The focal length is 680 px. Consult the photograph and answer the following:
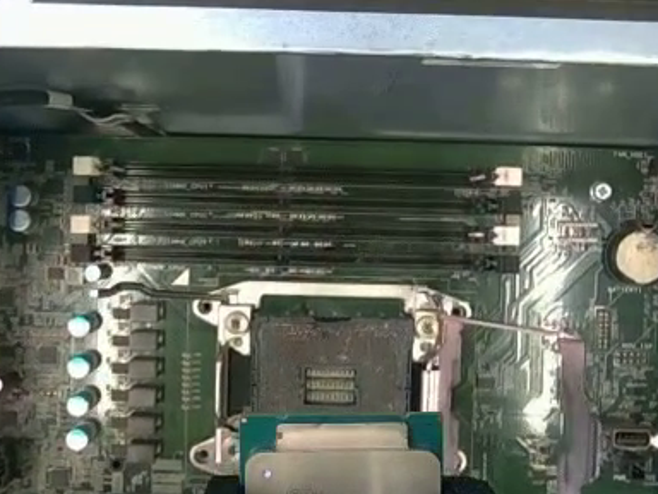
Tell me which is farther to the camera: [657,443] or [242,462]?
[657,443]

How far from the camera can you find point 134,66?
12.6 centimetres

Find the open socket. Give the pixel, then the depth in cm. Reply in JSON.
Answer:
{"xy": [329, 373], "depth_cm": 25.2}

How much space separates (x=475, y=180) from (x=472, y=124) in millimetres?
31

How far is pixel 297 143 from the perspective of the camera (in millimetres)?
252

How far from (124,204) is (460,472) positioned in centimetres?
16.0

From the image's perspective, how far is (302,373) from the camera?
0.824 feet

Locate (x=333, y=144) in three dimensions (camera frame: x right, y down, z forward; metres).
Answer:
(0.001, -0.038, 0.252)

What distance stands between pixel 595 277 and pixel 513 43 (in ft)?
0.572

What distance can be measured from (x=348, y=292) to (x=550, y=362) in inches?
3.18

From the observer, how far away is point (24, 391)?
0.249 meters

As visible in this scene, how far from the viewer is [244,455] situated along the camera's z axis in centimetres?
14.6

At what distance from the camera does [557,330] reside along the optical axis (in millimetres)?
258

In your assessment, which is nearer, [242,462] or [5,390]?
[242,462]

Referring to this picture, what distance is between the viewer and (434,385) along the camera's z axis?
0.817 feet

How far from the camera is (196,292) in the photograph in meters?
0.250

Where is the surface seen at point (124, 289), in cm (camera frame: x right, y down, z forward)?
(-7.6, 1.6, 25.0)
